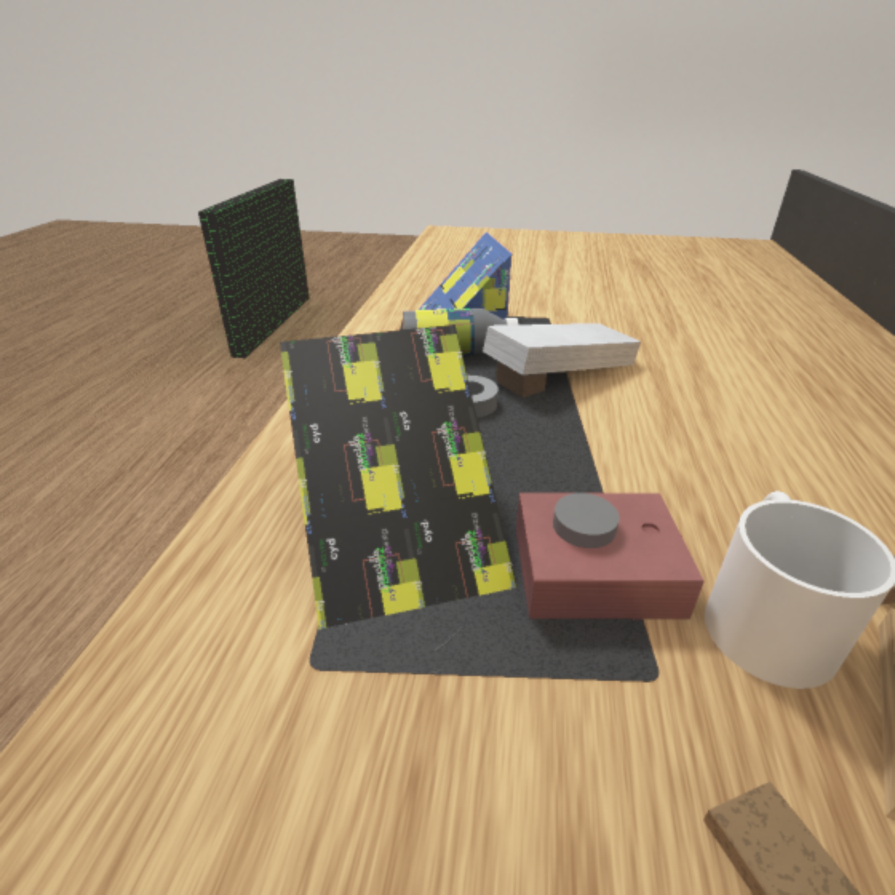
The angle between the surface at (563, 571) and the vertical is 89 degrees.
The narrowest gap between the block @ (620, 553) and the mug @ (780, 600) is 0.010m.
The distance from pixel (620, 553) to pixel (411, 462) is 0.156m.
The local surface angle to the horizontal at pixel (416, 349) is 39 degrees.
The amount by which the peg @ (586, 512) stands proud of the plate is 0.012m.
